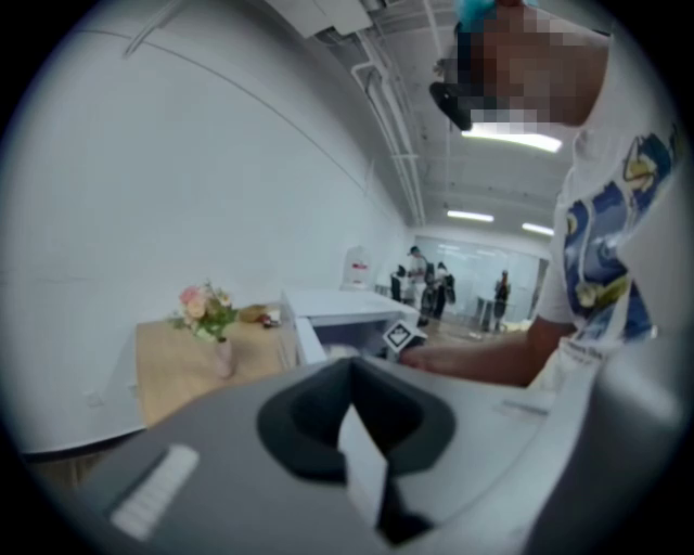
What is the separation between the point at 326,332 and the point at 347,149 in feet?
6.573

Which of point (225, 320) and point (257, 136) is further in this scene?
point (257, 136)

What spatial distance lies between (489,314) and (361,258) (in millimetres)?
4278

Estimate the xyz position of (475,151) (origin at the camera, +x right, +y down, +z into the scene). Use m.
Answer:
(2.480, -2.476, 2.214)

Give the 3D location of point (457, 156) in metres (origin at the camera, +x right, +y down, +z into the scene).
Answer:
(2.266, -2.531, 2.561)

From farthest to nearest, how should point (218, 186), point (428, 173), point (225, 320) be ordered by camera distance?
1. point (428, 173)
2. point (218, 186)
3. point (225, 320)

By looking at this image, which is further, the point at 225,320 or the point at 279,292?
the point at 279,292

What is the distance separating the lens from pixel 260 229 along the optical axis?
984mm

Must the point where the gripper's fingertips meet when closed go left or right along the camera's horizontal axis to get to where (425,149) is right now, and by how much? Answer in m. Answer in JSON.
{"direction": "right", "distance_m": 1.637}

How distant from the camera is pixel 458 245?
4.325m

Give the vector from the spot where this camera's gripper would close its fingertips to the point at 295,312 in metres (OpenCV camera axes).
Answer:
(-0.133, 0.030, 0.267)

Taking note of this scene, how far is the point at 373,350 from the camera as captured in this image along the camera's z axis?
0.581m

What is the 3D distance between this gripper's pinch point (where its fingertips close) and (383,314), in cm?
42.3

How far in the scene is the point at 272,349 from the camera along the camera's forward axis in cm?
59.9

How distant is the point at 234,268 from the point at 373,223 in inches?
90.03

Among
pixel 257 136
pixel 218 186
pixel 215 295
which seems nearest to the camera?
pixel 215 295

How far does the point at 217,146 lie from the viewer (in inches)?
23.44

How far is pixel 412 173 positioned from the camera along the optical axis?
2326mm

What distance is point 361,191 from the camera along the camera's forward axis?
2.125m

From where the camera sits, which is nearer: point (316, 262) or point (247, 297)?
point (247, 297)

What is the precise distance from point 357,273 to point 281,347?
4.971 ft

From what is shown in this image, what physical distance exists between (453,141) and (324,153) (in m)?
2.706

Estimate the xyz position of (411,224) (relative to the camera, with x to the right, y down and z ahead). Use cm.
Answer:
(215.0, -180.4, 519.3)

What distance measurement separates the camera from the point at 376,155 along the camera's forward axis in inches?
92.09

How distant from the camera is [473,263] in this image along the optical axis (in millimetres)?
4062

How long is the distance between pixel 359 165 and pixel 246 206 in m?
1.710

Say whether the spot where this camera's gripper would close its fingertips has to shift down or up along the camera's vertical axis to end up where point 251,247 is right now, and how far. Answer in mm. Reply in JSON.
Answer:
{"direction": "up", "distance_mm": 247}
